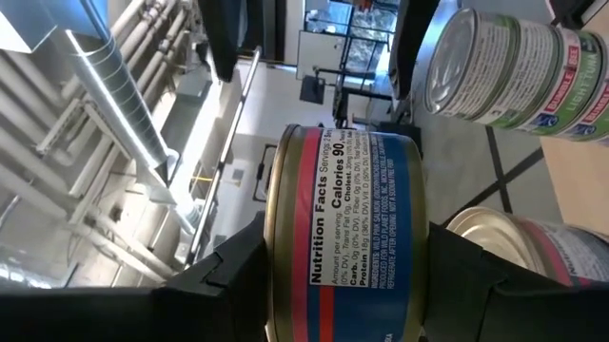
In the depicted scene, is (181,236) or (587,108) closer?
(587,108)

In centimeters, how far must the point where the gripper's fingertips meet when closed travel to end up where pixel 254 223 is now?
3.1

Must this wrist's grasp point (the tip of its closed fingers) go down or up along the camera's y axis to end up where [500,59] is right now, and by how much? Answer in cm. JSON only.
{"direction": "up", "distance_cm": 9.9}

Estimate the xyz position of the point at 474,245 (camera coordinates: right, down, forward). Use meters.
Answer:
(0.042, 0.018, 0.076)

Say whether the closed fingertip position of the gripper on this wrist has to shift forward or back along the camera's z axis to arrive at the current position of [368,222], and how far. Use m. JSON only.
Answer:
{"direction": "back", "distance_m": 0.027}

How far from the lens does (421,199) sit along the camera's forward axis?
87 mm

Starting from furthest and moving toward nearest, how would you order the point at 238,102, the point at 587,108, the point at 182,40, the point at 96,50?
the point at 238,102 > the point at 182,40 > the point at 96,50 > the point at 587,108

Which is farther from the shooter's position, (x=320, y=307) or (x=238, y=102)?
(x=238, y=102)

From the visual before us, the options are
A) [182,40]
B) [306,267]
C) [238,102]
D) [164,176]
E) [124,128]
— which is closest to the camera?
[306,267]

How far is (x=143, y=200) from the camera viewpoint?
3273 mm

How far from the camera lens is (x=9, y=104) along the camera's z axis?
1.80 metres

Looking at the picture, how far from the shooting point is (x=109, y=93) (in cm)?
199.1

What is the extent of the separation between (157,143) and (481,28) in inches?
110.92

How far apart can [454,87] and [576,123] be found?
99mm

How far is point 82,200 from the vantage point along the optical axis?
2321mm

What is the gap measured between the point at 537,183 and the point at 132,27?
341.9cm

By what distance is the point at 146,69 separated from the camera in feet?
9.81

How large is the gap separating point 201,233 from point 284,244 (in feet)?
12.84

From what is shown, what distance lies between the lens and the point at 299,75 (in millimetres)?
4777

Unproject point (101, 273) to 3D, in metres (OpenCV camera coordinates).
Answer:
(-1.874, 0.901, 2.773)

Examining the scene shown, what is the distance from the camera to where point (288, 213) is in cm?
8.3

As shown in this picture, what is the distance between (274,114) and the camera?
15.224 feet

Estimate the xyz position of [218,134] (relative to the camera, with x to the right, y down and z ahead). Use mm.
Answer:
(-1212, -541, 4189)

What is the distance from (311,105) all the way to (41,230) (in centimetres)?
354.1

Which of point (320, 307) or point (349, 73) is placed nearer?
point (320, 307)

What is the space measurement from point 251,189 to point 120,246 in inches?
71.36

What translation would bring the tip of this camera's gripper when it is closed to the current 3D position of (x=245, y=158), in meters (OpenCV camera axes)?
(-0.899, -0.250, 4.350)
